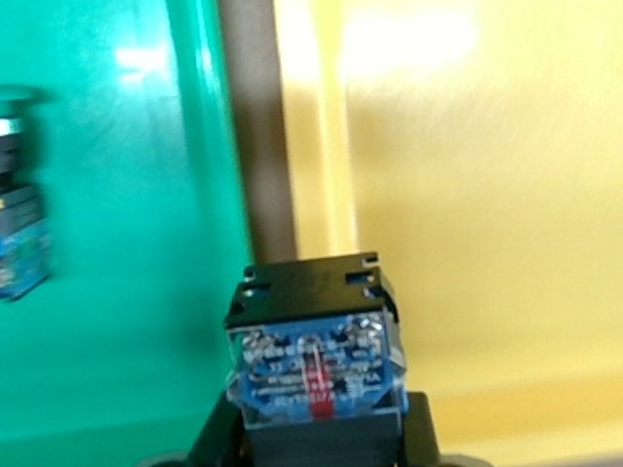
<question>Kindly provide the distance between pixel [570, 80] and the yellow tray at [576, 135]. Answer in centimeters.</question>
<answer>approx. 2.4 cm</answer>
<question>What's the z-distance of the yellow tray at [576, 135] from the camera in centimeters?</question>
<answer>approx. 26.3 cm</answer>
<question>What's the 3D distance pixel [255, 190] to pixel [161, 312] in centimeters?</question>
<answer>approx. 6.6 cm</answer>
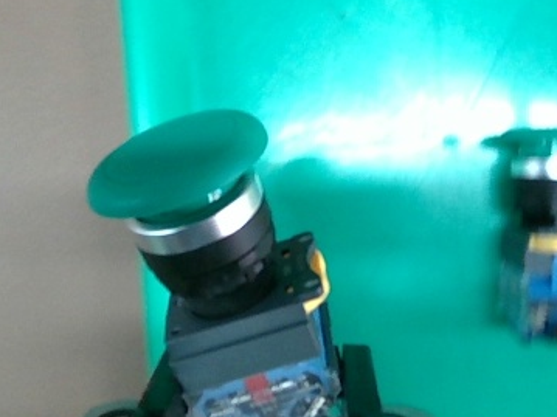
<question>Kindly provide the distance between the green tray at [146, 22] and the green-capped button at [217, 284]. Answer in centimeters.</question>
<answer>approx. 15.2 cm</answer>
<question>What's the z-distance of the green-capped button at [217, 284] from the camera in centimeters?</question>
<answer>approx. 12.3 cm</answer>
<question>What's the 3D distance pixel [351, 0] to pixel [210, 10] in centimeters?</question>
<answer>approx. 6.0 cm</answer>
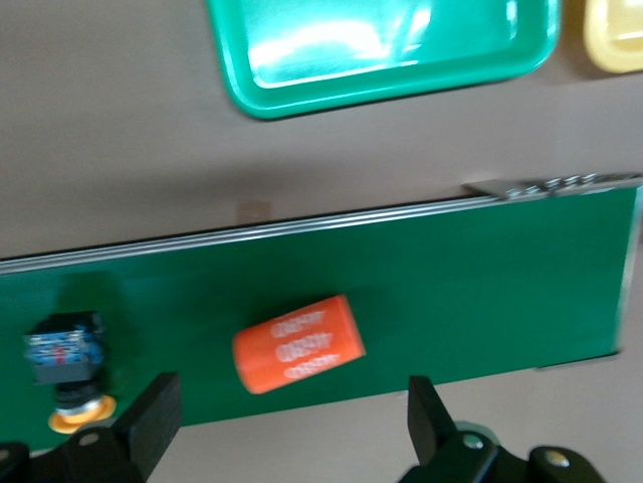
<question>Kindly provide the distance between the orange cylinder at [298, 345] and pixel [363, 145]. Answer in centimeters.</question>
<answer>approx. 17.1 cm</answer>
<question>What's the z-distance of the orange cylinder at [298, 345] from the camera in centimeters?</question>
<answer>approx. 26.0 cm</answer>
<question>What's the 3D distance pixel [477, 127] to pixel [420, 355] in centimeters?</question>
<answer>approx. 19.8 cm</answer>
